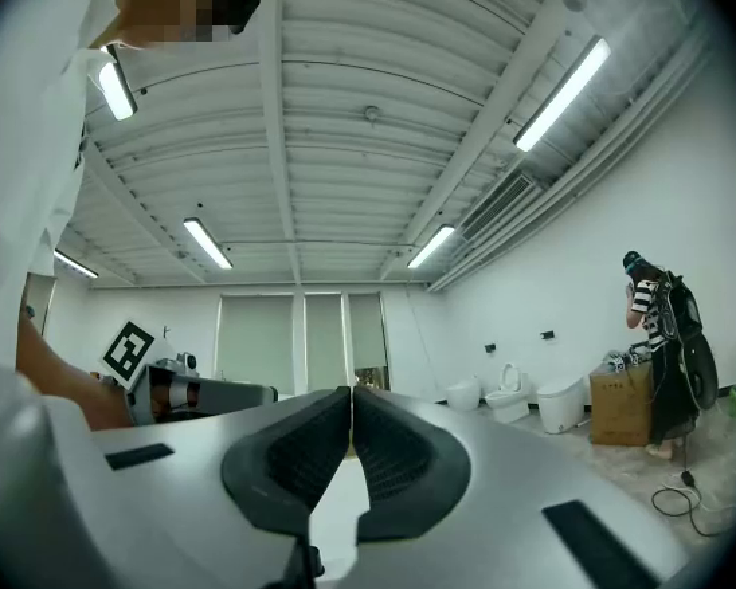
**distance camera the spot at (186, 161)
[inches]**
51.2

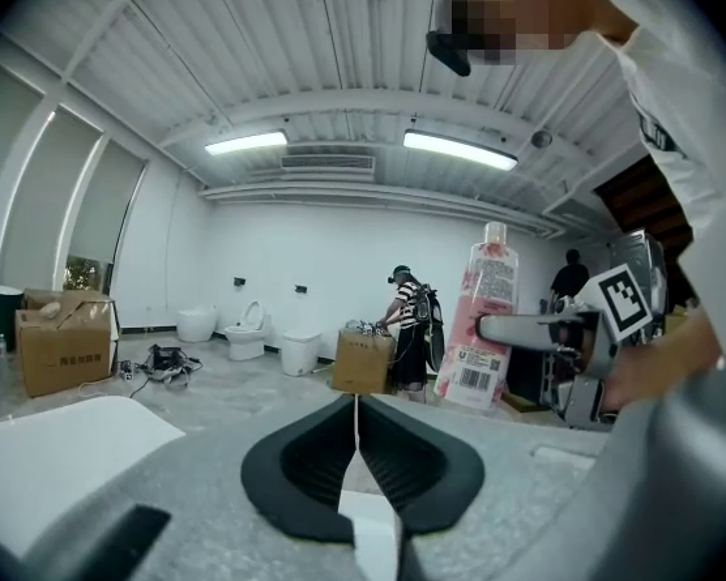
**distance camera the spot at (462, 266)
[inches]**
115.3

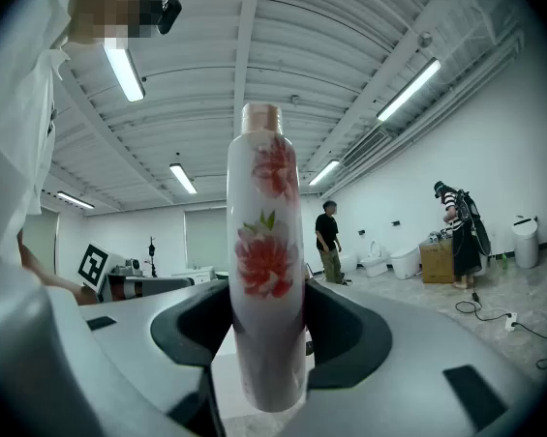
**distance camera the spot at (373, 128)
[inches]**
80.7

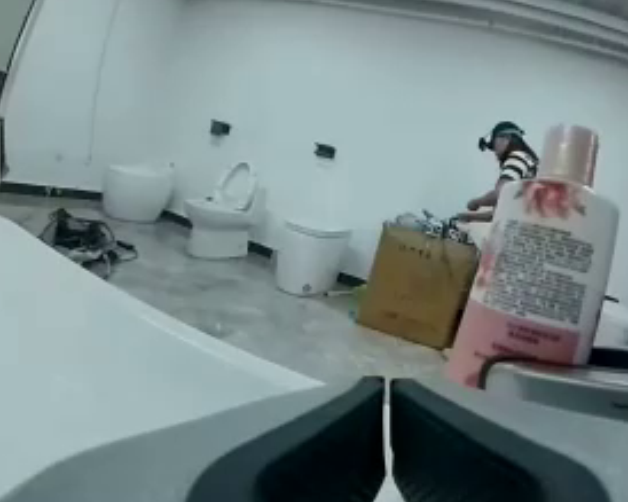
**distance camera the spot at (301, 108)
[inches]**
123.1

